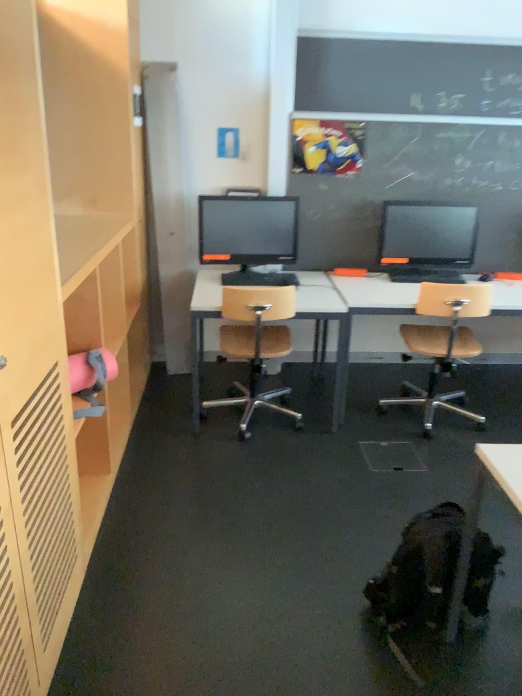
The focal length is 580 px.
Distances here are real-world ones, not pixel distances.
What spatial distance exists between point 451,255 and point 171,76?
2.02m

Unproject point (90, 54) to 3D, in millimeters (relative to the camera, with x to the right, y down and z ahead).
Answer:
(-880, -1478, 3002)

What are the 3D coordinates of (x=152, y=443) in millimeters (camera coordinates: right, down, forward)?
(-569, 543, 3068)

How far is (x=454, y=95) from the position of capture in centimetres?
352

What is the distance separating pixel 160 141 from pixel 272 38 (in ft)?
2.97

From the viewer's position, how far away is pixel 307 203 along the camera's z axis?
3594 millimetres

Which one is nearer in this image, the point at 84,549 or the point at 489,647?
the point at 489,647

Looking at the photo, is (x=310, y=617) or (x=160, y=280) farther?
(x=160, y=280)

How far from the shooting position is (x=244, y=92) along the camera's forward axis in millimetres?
3576

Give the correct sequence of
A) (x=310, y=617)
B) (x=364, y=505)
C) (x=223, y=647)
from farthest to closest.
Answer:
(x=364, y=505) > (x=310, y=617) > (x=223, y=647)

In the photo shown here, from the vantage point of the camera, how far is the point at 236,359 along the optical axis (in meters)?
3.24

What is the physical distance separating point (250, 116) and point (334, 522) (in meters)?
2.48

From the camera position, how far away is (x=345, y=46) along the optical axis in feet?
11.2

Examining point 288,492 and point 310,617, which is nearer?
point 310,617

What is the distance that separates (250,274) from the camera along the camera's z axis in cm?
306

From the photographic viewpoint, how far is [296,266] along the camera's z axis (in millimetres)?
3684

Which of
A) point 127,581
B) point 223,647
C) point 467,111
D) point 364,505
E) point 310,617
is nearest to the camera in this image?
point 223,647

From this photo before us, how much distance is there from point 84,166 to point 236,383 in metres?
1.52

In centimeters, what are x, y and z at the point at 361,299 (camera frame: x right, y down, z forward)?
(56, -23, 318)

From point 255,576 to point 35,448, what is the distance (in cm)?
101

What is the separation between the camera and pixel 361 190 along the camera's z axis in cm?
358

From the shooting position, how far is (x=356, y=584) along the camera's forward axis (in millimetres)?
2135

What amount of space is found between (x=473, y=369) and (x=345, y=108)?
191 cm
